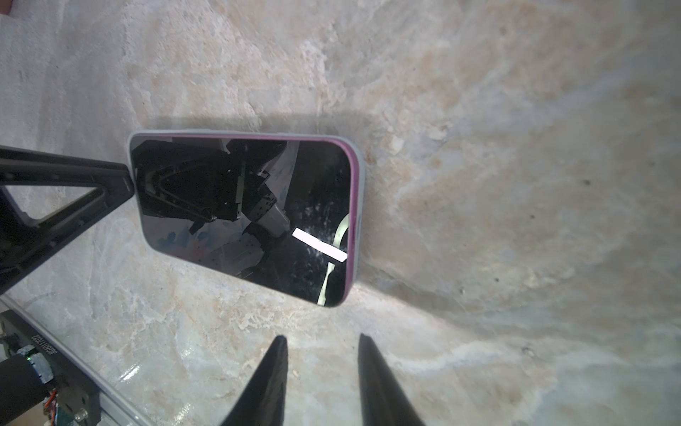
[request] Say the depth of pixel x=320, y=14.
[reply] 10.3cm
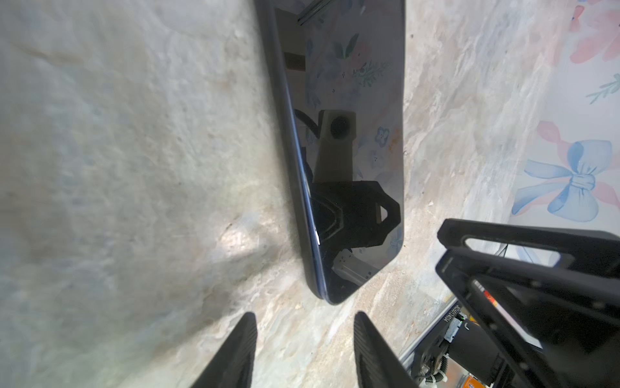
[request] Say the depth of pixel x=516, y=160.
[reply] 36.3cm
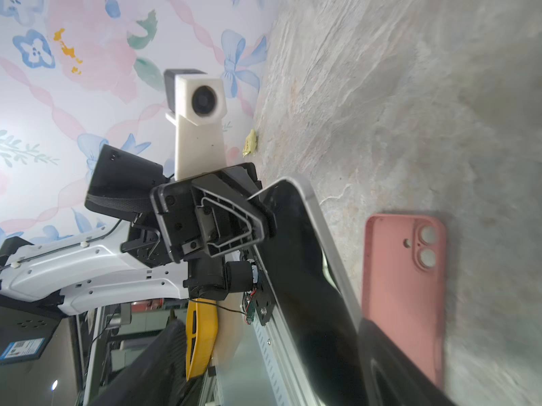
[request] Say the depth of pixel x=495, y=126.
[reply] 15.5cm
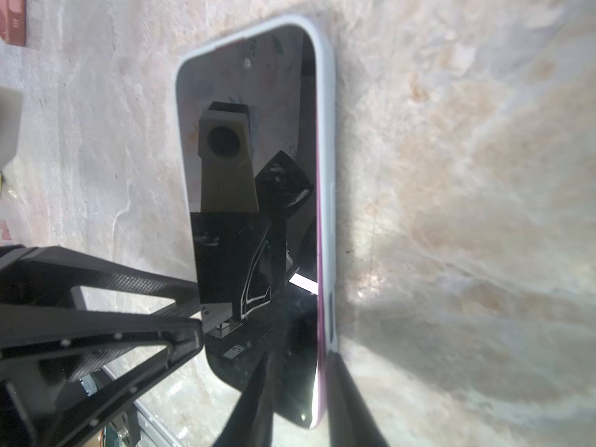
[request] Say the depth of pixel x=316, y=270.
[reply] 9.6cm
